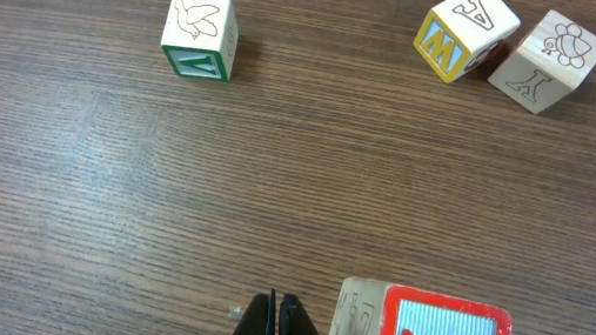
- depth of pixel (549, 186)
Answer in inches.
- About 7.6 in from the camera.
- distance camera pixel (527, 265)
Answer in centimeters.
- That's 18.3 cm.
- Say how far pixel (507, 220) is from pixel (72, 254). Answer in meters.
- Roughly 0.212 m in a straight line.
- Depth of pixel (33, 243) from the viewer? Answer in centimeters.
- The depth is 18.0 cm.
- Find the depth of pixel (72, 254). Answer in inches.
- The depth is 7.1 in.
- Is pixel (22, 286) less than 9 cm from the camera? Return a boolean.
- False
